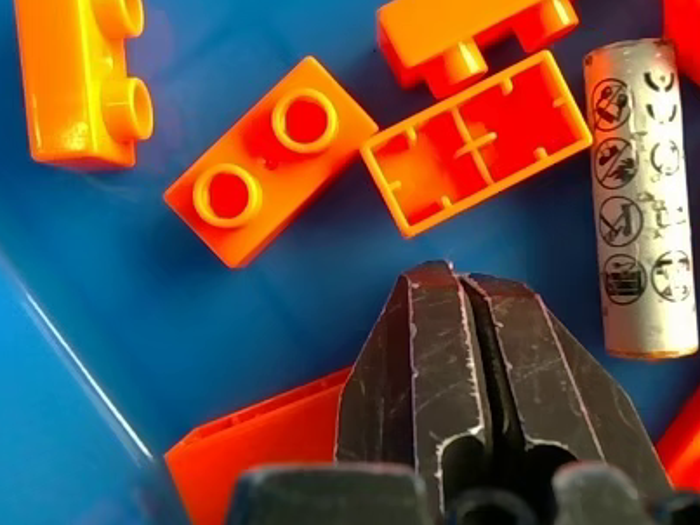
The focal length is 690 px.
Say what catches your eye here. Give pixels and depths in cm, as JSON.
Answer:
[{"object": "small grey cylindrical battery", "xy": [641, 197], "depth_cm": 9.7}]

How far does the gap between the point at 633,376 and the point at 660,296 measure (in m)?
0.019

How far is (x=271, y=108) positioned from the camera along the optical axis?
0.336 feet

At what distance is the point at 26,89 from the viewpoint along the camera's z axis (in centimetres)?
10.0

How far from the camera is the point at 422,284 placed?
0.092 metres

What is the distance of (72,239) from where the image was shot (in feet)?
0.379

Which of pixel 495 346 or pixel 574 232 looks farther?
pixel 574 232

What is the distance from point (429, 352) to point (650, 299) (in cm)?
4.2

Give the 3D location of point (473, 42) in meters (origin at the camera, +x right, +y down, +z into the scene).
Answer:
(0.018, -0.032, 0.100)

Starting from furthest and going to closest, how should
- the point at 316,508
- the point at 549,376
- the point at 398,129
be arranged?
the point at 398,129 → the point at 549,376 → the point at 316,508

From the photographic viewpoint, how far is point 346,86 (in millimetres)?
113

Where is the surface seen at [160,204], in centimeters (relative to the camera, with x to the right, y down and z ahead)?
(-3.1, -0.9, 11.4)

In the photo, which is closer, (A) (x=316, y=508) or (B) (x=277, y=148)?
(A) (x=316, y=508)

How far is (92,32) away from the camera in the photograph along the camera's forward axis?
0.103m

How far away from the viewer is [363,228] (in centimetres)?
11.2

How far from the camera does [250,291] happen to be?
0.371 feet

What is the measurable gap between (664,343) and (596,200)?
2.4 centimetres

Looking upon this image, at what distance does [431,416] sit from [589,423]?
0.016 meters
